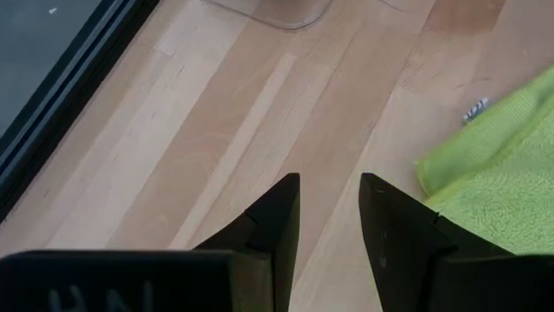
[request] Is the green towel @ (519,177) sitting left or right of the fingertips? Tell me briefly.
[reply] Right!
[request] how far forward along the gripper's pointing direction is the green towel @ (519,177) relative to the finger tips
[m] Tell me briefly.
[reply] It's 0.09 meters.
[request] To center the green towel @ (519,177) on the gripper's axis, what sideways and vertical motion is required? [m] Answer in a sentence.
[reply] It's 0.13 meters to the right and 0.04 meters down in the gripper's frame.
